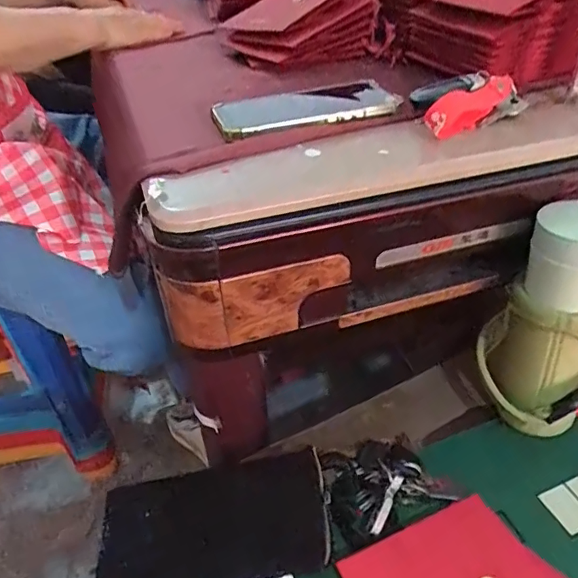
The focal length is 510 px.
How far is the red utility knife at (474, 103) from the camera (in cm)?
43.1
